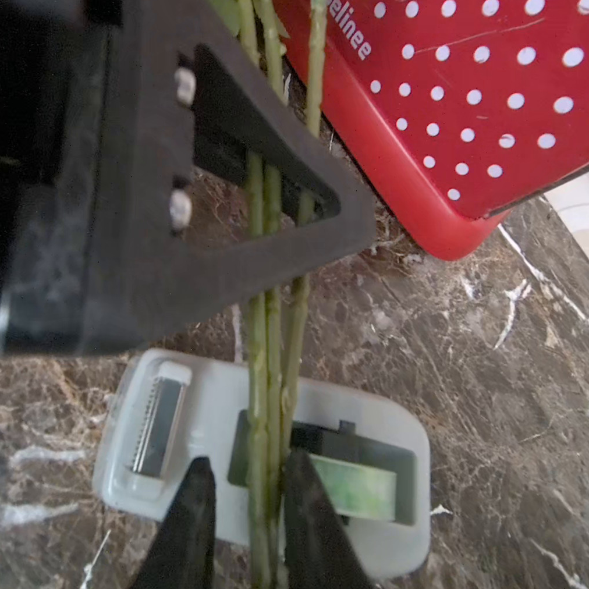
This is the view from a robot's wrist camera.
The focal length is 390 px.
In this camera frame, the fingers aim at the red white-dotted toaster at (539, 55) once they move up.
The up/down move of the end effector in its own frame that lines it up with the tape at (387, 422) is 30 mm down.
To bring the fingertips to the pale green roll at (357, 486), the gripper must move 33 mm to the right, 27 mm down and 15 mm forward.
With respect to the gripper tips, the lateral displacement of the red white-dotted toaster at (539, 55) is 116 mm to the right.
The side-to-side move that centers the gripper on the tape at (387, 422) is 51 mm to the right.
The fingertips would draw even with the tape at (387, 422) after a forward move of 41 mm.
